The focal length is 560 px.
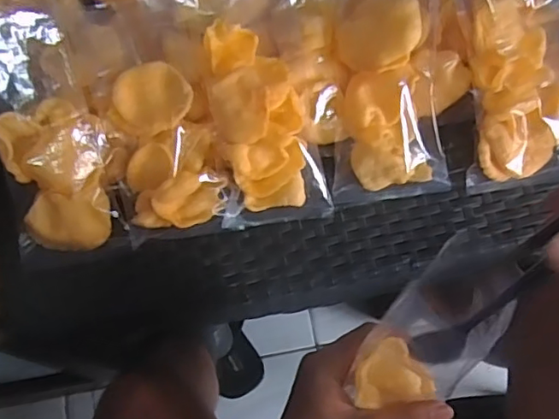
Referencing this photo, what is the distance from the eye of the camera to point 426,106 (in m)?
0.469

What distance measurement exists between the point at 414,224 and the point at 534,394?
0.167m

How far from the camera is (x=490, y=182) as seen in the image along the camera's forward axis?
476 mm

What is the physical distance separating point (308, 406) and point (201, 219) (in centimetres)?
18.8

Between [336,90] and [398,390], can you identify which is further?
[336,90]

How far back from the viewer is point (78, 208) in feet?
1.483

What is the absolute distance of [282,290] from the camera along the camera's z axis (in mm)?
504

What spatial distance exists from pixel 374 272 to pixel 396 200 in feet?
0.223

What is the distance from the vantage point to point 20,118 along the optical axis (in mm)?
442

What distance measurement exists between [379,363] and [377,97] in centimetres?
21.8

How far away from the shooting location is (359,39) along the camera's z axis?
1.567 ft

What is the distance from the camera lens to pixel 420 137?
46.4 centimetres

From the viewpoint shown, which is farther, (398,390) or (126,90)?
(126,90)

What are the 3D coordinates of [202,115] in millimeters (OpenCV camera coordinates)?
(-65, -78, 497)

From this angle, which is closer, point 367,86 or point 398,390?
point 398,390

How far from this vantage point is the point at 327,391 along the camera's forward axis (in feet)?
1.195

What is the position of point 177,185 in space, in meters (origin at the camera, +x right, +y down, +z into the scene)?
(-0.080, -0.018, 0.458)

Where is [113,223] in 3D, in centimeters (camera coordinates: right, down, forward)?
(-13.5, 1.3, 46.9)

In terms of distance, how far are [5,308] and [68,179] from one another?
12.5 centimetres

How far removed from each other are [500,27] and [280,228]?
234 mm

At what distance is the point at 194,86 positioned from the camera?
483mm
